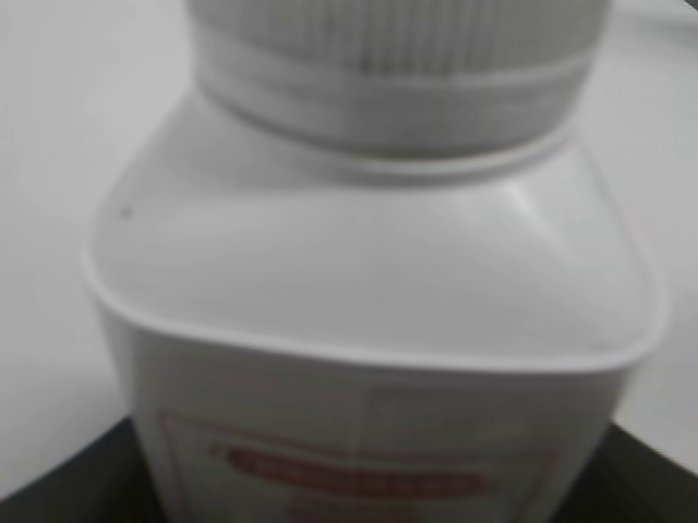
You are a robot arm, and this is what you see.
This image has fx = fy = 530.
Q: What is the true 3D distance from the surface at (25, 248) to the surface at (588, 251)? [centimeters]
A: It comes to 20.0 cm.
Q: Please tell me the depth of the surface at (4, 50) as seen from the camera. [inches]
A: The camera is 11.3 in from the surface at (4, 50).
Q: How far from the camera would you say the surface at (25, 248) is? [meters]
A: I'd say 0.178 m.
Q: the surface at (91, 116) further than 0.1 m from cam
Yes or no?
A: Yes
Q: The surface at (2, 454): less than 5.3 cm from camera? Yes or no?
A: No
